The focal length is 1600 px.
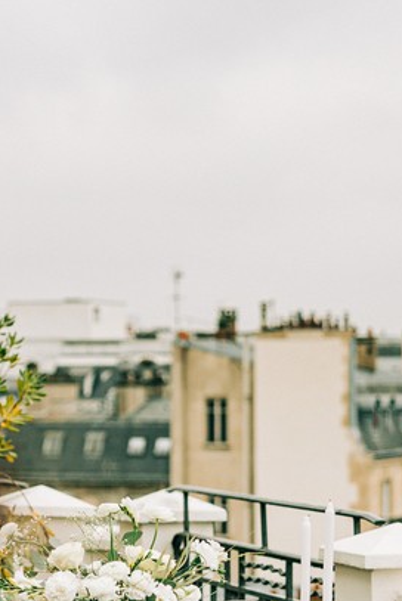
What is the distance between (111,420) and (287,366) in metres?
4.62

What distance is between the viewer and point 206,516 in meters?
6.62

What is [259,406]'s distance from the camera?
3296cm

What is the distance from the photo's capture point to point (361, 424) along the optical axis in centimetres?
3312

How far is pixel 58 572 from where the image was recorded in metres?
4.26

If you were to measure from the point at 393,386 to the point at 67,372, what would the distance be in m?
7.23

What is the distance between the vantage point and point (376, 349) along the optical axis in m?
34.9

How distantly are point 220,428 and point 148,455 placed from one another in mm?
2151

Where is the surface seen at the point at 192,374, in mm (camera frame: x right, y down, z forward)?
(-167, 1540, 33821)

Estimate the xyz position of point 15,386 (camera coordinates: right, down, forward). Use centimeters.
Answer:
(-65, 30, 565)

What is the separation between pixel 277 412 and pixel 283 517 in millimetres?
2725

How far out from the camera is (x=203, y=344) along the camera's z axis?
33764mm

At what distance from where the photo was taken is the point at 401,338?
38125mm

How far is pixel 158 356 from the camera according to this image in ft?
118

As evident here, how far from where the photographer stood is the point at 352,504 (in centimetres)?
3396

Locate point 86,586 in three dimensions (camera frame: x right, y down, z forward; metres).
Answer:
(-0.29, 0.73, 4.15)
